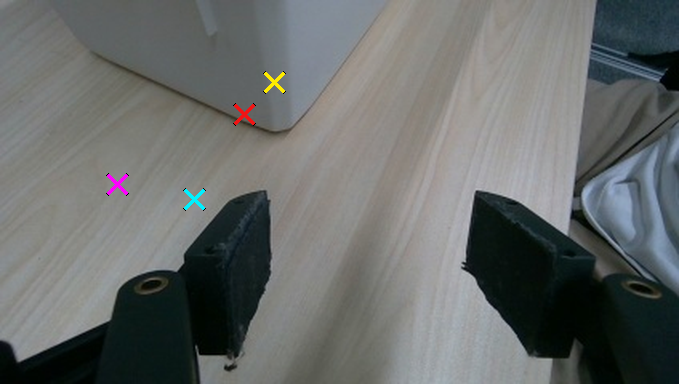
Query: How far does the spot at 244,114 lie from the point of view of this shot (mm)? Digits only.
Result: 195
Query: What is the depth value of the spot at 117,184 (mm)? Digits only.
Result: 183
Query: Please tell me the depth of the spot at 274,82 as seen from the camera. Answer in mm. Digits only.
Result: 164
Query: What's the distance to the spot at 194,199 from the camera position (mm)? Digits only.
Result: 182
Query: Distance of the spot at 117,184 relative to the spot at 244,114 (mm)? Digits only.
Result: 76
